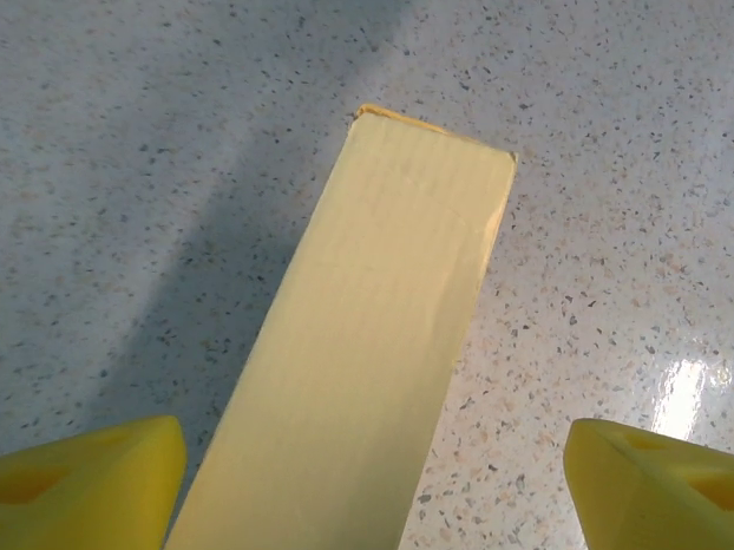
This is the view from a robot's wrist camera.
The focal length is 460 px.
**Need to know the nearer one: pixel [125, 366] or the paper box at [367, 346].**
The paper box at [367, 346] is the nearer one.

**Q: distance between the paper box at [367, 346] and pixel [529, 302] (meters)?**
They're about 0.128 meters apart.

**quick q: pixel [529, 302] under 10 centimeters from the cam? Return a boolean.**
false

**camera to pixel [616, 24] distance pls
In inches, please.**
I'd estimate 9.8 inches.

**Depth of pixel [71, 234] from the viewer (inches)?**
Maybe 8.4 inches.

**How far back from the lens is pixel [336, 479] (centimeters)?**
9.0 centimeters, roughly.

